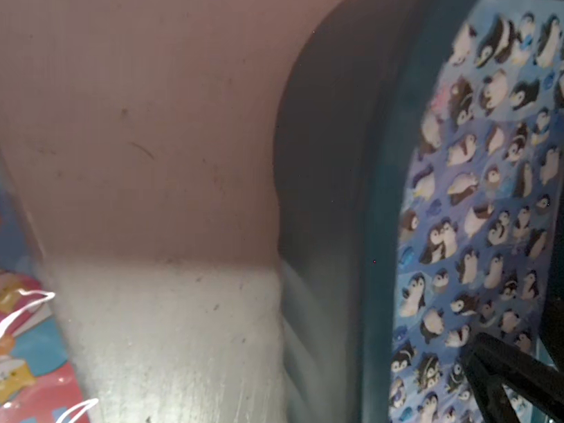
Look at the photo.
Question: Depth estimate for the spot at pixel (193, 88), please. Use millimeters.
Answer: It's roughly 109 mm from the lens.

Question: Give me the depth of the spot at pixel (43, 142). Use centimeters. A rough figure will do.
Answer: It's roughly 10 cm from the lens.

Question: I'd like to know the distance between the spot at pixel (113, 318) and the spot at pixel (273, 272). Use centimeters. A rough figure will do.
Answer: Best guess: 4 cm.

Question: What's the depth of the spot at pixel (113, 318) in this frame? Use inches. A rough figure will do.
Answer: 5 in, roughly.

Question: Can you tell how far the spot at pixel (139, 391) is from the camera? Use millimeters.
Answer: Roughly 121 mm.

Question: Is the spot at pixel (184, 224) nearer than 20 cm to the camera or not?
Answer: Yes

